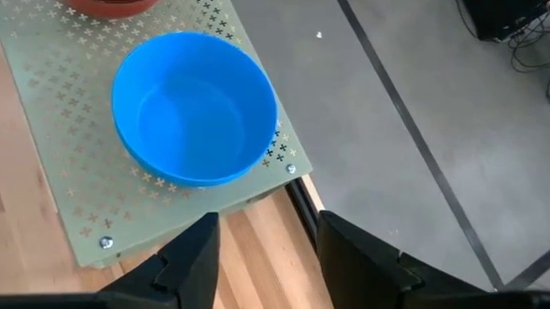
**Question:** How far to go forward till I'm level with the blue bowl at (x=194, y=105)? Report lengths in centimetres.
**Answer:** 17.8 centimetres.

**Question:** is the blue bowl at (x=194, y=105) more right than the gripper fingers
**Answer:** No.

